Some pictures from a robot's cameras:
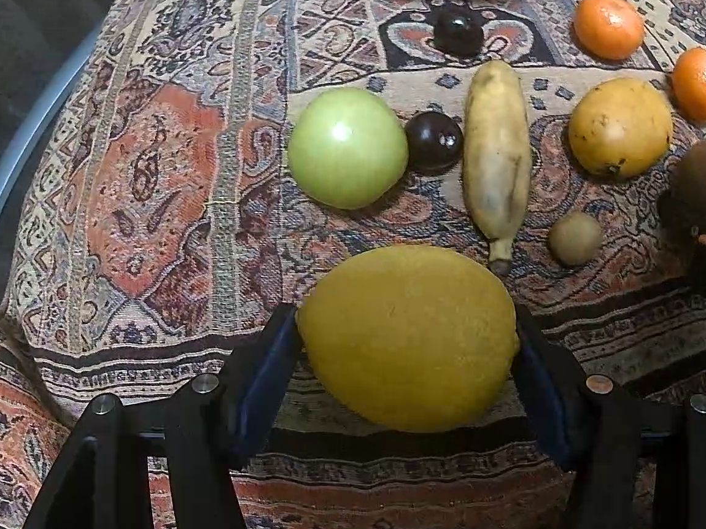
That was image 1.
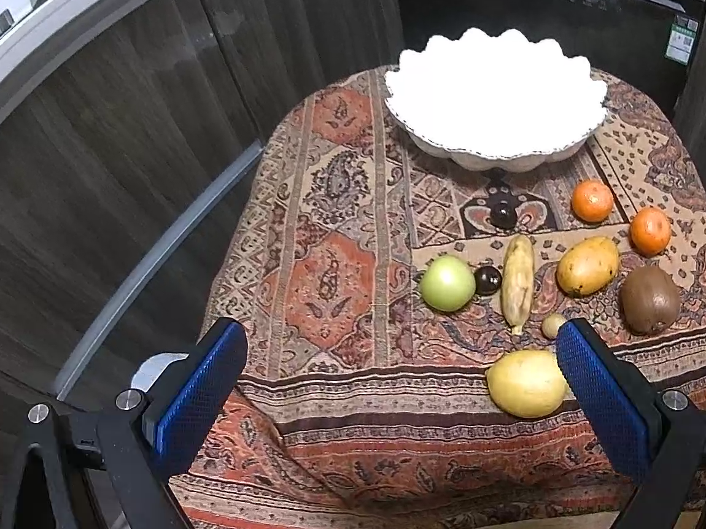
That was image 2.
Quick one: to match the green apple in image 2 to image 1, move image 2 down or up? up
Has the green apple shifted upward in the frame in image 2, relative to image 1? no
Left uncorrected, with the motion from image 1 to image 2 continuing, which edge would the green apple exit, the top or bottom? bottom
